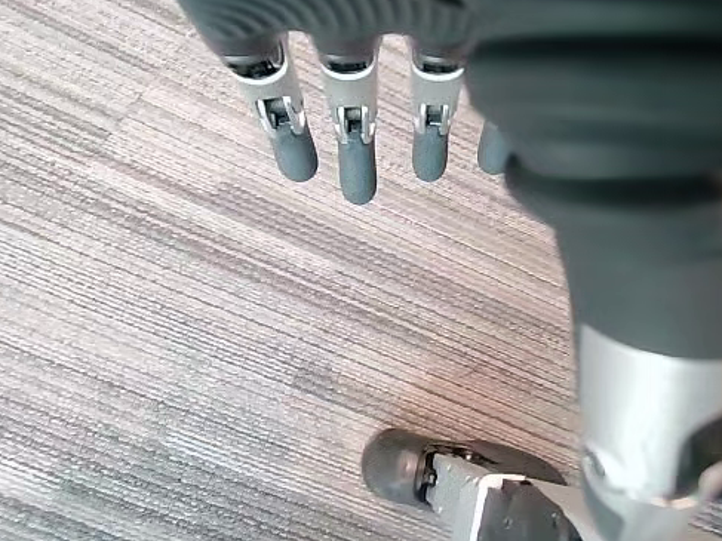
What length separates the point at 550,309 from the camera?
1.592 feet

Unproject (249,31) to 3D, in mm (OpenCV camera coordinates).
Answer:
(-21, -46, 87)

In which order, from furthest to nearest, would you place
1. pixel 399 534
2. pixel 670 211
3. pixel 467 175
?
pixel 467 175 > pixel 399 534 > pixel 670 211

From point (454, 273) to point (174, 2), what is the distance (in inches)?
17.35

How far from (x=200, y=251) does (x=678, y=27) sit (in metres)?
0.455

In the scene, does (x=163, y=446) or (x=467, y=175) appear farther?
(x=467, y=175)

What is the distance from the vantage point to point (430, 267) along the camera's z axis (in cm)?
47.8

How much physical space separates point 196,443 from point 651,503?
1.365ft

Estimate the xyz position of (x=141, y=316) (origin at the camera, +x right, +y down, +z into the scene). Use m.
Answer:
(-0.203, 0.042, 0.436)

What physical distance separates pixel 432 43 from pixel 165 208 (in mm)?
415

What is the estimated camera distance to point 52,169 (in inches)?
17.93

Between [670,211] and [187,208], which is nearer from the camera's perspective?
[670,211]

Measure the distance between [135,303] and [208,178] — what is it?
14.0cm

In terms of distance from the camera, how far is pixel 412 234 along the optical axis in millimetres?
485

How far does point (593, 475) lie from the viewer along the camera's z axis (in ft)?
0.221

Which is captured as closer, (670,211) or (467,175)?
(670,211)

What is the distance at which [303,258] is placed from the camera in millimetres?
464

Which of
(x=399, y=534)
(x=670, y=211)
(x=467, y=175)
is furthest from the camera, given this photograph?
(x=467, y=175)

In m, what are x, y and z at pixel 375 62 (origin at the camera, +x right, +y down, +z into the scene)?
(0.005, -0.061, 0.128)

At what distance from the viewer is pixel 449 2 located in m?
0.063

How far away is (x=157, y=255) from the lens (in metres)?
0.449

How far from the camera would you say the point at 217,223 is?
462 millimetres

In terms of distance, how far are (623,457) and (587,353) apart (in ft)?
0.052
